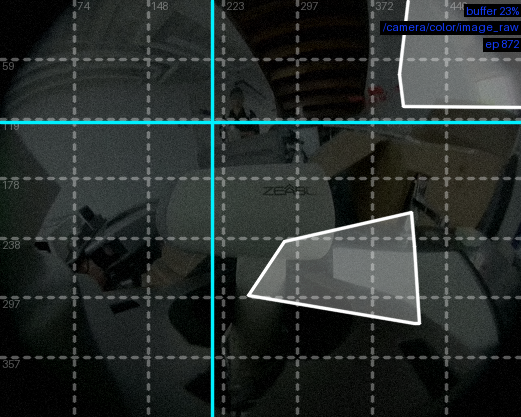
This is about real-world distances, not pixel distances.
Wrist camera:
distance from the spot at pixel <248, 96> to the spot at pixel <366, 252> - 375 centimeters.
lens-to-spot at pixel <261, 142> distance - 46 centimeters.
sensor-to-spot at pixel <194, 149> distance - 185 centimeters.
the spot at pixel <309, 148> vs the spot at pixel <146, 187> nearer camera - The spot at pixel <309, 148>.
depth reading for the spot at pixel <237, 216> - 7 centimeters.
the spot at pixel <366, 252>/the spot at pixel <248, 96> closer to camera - The spot at pixel <366, 252>.
